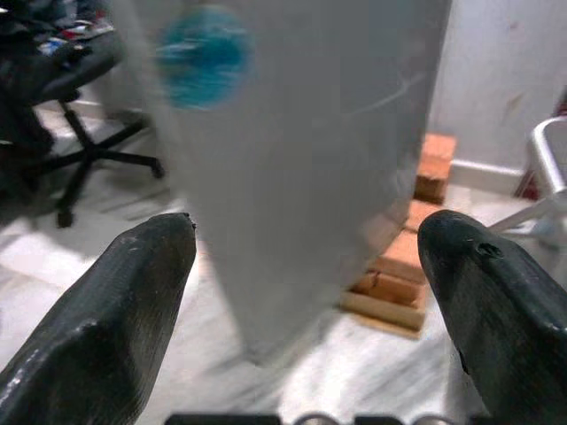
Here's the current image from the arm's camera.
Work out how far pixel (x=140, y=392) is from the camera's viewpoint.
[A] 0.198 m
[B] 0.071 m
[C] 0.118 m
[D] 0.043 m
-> B
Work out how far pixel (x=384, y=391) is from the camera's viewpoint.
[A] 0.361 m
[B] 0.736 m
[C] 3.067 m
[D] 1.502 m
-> B
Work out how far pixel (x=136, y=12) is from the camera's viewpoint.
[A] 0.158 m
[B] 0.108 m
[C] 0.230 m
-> C
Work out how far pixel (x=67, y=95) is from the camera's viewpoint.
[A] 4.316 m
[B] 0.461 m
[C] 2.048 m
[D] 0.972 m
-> D
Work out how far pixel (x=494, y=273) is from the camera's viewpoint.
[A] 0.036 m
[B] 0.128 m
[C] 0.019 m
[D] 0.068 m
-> D
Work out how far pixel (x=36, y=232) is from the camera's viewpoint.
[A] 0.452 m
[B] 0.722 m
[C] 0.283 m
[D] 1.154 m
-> D
